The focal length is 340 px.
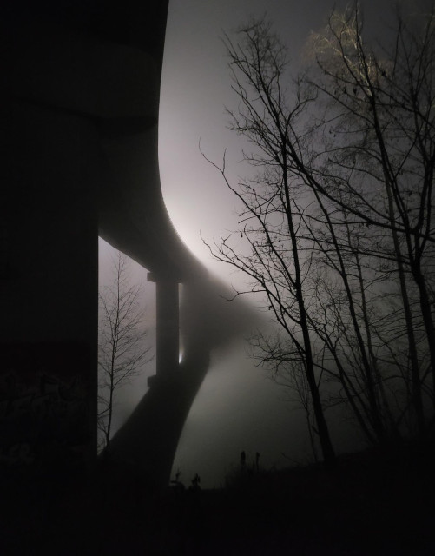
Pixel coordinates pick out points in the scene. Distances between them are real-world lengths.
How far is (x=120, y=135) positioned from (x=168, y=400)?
15.9m

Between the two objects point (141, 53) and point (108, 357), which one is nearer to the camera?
point (141, 53)

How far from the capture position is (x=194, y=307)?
37.7m

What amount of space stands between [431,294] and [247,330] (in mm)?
32453

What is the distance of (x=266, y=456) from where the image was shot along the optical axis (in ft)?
37.3

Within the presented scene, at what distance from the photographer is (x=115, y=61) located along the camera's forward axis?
6129mm

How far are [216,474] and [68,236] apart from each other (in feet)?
26.5

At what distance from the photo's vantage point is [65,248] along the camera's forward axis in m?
6.20

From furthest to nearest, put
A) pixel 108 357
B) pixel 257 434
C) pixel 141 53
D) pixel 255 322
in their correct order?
pixel 255 322 > pixel 257 434 > pixel 108 357 > pixel 141 53

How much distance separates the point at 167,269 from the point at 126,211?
13088 mm

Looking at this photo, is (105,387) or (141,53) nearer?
(141,53)

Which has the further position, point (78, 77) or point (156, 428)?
point (156, 428)

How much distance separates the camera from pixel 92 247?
668cm

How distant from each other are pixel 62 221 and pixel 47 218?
26 centimetres

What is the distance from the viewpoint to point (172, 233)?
17.7 meters

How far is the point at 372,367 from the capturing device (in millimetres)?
8656

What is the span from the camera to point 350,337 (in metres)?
8.02

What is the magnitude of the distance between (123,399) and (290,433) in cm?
1081

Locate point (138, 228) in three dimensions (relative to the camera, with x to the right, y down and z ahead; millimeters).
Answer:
(-3347, -2078, 14227)

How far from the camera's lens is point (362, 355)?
22.3ft

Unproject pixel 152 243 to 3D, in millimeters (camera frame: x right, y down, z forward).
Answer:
(-3339, -1758, 17219)

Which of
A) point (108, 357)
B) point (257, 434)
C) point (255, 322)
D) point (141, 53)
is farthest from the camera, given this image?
point (255, 322)

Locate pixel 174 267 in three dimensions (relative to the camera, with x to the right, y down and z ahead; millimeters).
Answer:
(-3171, -809, 25031)
